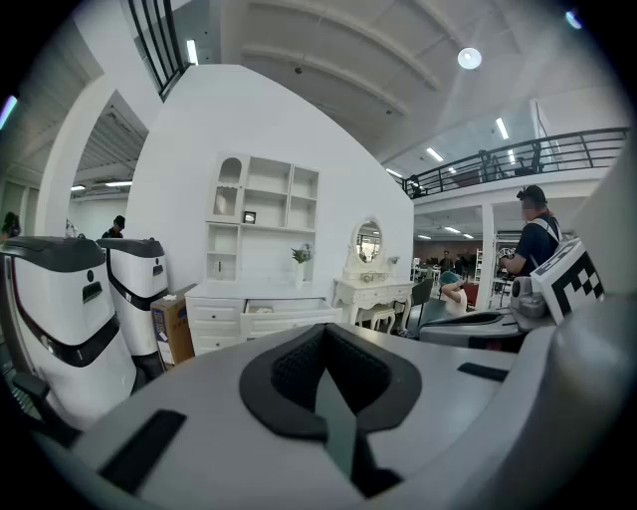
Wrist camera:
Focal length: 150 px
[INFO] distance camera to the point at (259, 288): 1.111 m
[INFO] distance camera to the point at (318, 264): 1.741 m
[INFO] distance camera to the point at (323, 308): 1.094 m
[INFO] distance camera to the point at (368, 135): 4.312 m
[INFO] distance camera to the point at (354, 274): 1.790 m
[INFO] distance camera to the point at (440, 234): 5.752 m
